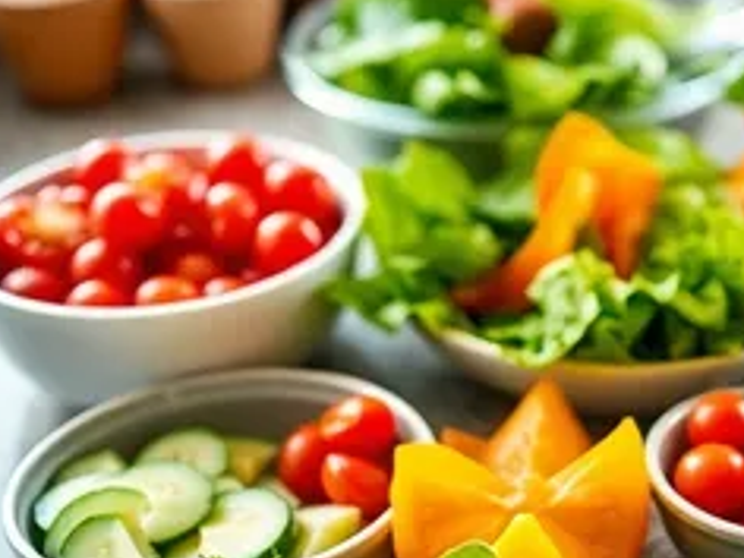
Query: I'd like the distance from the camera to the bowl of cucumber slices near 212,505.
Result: 107.4 centimetres
